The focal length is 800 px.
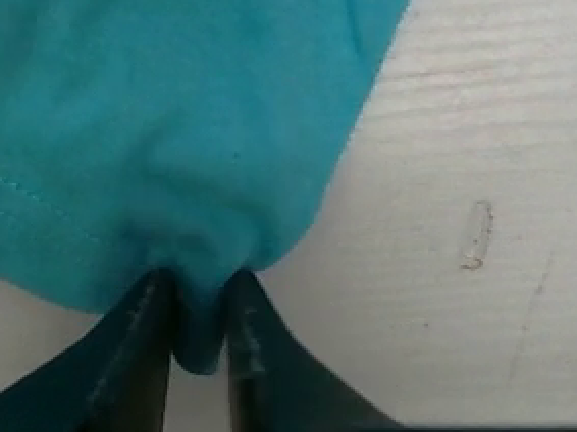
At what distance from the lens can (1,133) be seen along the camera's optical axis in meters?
0.132

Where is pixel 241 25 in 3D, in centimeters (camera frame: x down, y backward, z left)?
(-3.1, -13.0, 0.8)

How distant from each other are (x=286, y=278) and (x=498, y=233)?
40mm

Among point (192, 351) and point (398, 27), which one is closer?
point (398, 27)

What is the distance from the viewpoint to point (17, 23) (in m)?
0.124

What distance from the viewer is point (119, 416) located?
0.081 metres

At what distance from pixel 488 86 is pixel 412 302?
0.141 ft

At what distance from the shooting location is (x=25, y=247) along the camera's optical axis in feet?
0.460

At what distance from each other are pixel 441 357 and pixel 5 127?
93 millimetres

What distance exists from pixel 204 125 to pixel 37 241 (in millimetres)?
37

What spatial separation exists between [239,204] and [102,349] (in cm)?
4.6

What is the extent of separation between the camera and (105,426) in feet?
0.255

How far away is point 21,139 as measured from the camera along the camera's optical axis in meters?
0.132

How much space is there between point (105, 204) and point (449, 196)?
0.202 feet

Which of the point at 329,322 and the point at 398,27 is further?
the point at 329,322

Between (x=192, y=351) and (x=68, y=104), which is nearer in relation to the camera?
(x=68, y=104)

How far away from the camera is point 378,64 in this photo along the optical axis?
0.437 ft

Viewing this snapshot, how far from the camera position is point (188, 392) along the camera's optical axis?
0.522 feet

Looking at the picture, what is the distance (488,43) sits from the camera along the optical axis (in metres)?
0.135

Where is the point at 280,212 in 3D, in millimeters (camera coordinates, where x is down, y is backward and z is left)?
(-1, -143, 2)

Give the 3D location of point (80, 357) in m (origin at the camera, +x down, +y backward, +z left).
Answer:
(0.018, -0.099, 0.026)
